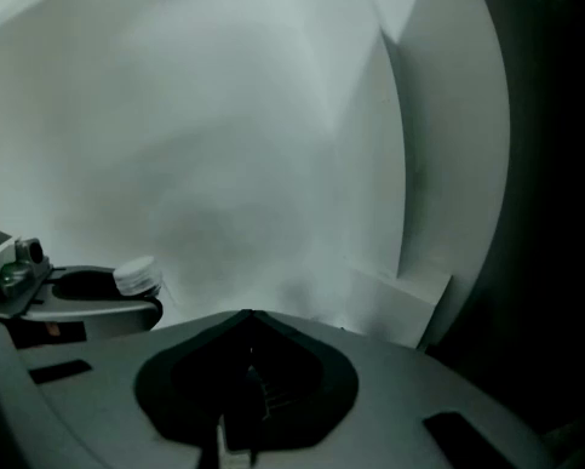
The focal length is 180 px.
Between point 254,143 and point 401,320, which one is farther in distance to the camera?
point 401,320

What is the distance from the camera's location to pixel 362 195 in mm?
368

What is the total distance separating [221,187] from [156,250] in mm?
137

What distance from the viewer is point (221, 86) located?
20.8 cm

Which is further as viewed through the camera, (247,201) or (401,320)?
(401,320)

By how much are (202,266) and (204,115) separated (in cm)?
23.5

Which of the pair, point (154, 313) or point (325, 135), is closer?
point (154, 313)

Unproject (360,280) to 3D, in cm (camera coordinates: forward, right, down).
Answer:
(47.8, 18.1, 12.1)

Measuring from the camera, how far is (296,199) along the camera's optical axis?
35.2 centimetres

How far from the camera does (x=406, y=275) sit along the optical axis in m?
0.404

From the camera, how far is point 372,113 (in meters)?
0.270

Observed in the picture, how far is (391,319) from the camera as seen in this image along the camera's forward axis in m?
0.439

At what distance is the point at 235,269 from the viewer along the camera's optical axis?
0.315 metres

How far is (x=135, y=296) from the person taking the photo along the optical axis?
0.103 m

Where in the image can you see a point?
(250, 321)

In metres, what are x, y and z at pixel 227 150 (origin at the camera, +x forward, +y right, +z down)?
(0.245, -0.095, -0.127)

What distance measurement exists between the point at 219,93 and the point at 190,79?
48 millimetres

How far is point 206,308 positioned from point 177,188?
0.722ft
